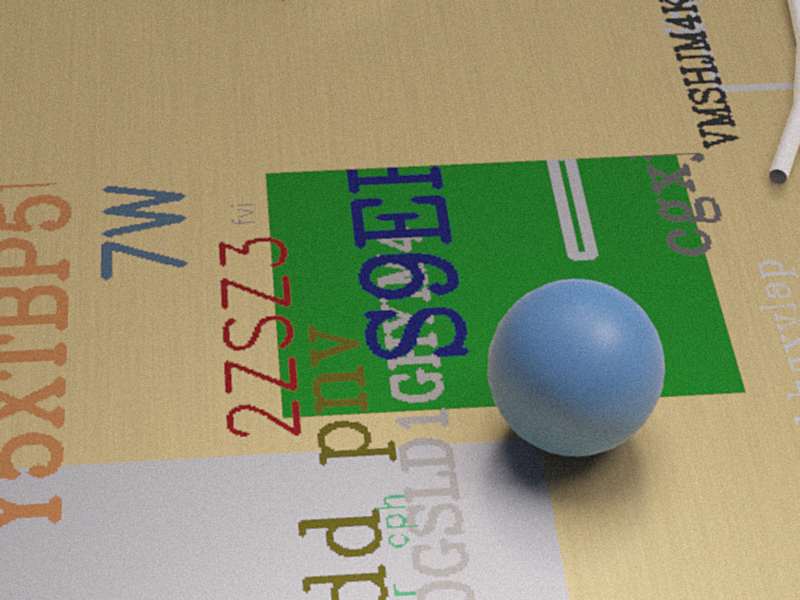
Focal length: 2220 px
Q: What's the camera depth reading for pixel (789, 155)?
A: 0.628 m
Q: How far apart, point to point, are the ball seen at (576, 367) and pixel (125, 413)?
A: 0.117 m
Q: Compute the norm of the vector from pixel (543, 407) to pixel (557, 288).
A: 0.030 m
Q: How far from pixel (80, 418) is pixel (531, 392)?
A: 0.116 m
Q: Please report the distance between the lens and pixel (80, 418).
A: 0.555 m
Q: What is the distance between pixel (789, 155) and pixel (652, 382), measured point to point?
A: 0.128 m
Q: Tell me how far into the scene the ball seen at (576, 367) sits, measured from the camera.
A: 0.518 m
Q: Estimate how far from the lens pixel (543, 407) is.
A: 0.522 m
